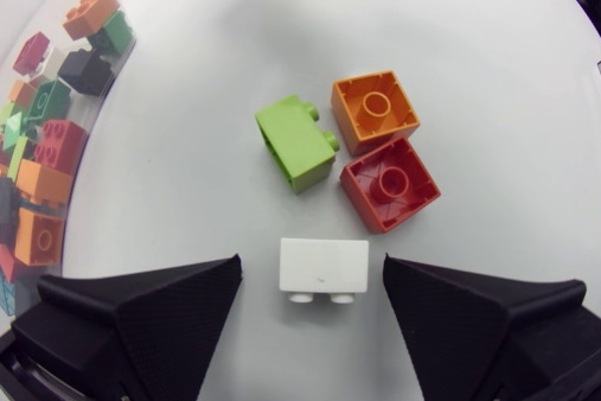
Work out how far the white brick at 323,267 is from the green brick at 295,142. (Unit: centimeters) 4.7
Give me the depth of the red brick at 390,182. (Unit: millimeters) 115
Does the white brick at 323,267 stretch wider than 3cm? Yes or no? No.
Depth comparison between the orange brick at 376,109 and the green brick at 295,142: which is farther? orange brick
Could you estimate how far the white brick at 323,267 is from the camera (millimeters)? 92
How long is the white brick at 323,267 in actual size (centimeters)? 3.1
